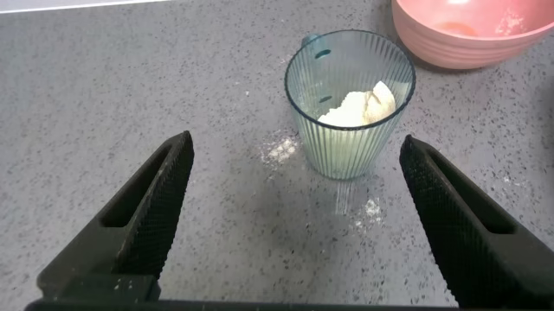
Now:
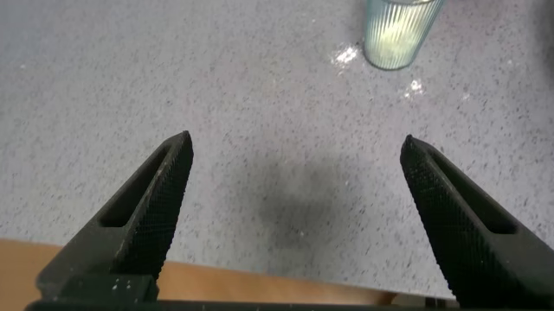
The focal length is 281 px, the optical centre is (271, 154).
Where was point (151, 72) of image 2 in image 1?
[38, 154]
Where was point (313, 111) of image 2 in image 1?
[227, 239]
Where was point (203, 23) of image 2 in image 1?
[114, 88]
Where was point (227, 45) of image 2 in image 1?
[135, 122]
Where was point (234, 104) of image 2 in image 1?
hidden
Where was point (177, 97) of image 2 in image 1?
[59, 196]
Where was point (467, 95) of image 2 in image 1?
hidden
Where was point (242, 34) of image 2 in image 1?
[157, 106]
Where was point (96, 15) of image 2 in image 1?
out of view
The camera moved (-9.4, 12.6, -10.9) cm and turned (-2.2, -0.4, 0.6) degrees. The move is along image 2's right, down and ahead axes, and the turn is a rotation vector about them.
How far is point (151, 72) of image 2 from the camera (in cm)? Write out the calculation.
Match in image 1: (38, 154)
Lens distortion: small
Without the rotation = (38, 154) rotated by (2.2, 0.4, -0.6) degrees = (41, 146)
Disparity in x = 41 - 151 = -110 px
Pixels from centre = 41 - 271 = -230 px
Depth = (focal length · move right - pixels from centre · move ahead) / disparity = (281 · (-9.4) - (-230) · (-10.9)) / (-110) = (-2641.4 - 2507) / (-110) = -5148.4 / (-110) = 46.8 cm
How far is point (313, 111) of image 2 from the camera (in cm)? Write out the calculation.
Match in image 1: (227, 239)
Lens distortion: small
Without the rotation = (227, 239) rotated by (2.2, 0.4, -0.6) degrees = (230, 228)
Disparity in y = 228 - 111 = 117 px
Pixels from centre = 228 - 154 = 74 px
Depth = (focal length · move down - pixels from centre · move ahead) / disparity = (281 · 12.6 - 74 · (-10.9)) / 117 = (3540.6 - (-806.6)) / 117 = 4347.2 / 117 = 37.2 cm
